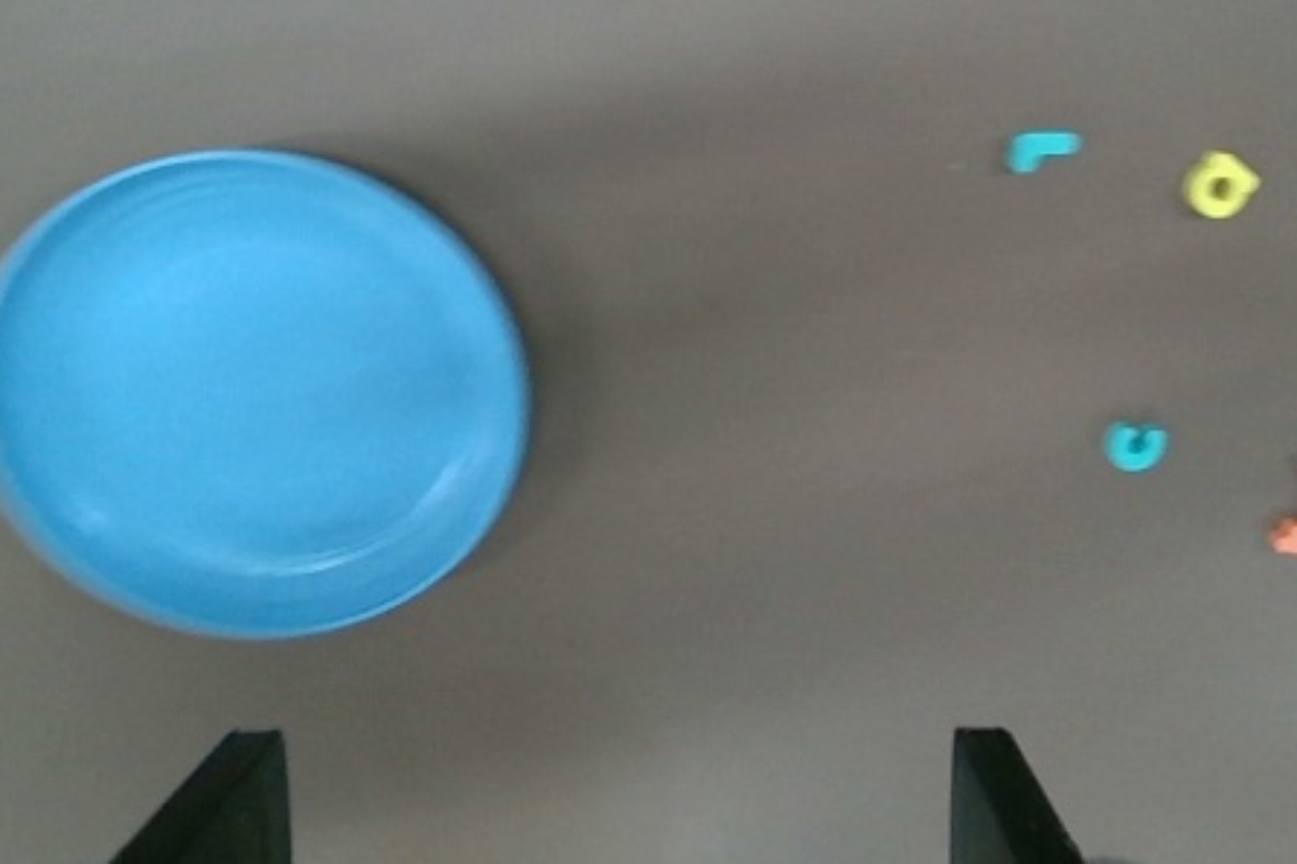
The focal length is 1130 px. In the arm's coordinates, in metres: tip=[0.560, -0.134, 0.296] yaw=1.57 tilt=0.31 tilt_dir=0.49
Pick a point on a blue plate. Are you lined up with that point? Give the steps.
Blue plate: pixel (251, 388)
Going straight down, the gripper lands at: (551, 218)
Gap right in the image ≈ -0.122 m
Gap up in the image ≈ -0.058 m
Image right, in the arm's axes = (cos(yaw), sin(yaw)) = (cos(1.57), sin(1.57)) = (0.001, 1.000)
Image up, in the arm's axes = (-sin(yaw), cos(yaw)) = (-1.000, 0.001)
Move = gap right · image right + gap up · image up = -0.122 · (0.001, 1.000) + (-0.058) · (-1.000, 0.001) = (0.058, -0.122) m
Target = tip + move = (0.560, -0.134) + (0.058, -0.122) = (0.618, -0.256) m
Length of the move = √(0.058² + (-0.122)²) = 0.135 m
Lined up (within 0.02 m)? 0.135 ≥ 0.02, so no
